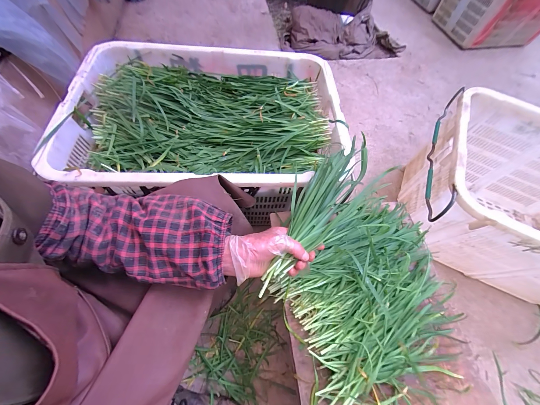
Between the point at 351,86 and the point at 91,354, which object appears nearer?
the point at 91,354

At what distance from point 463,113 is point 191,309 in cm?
81.6

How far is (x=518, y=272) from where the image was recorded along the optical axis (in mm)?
625

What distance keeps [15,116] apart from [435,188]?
1113 mm

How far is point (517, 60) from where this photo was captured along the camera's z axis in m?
1.280

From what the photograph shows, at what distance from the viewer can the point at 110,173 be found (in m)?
0.453

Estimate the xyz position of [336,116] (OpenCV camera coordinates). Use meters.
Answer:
(0.176, -0.229, 0.606)

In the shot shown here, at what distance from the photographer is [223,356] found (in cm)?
62.4

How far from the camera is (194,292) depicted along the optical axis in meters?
0.381

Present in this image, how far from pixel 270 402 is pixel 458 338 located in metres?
0.472

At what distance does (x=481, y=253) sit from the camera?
63.1 cm

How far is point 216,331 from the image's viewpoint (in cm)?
65.2

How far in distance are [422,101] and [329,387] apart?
1.280 metres

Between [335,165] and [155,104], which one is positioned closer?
[335,165]

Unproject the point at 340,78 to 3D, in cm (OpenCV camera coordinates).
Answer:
(37.3, -65.7, 121.5)

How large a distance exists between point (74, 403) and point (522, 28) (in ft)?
7.203

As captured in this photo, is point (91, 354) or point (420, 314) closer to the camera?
point (91, 354)

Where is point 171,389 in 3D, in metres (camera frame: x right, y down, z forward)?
(-0.148, 0.282, 0.344)

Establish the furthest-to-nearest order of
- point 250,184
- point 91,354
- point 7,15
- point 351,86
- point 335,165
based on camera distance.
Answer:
point 351,86, point 7,15, point 250,184, point 335,165, point 91,354

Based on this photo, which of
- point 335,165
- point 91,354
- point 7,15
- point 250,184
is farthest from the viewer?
point 7,15

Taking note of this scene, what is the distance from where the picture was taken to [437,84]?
1178 mm

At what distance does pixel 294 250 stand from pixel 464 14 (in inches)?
68.29

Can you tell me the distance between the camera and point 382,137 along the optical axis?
1028 millimetres
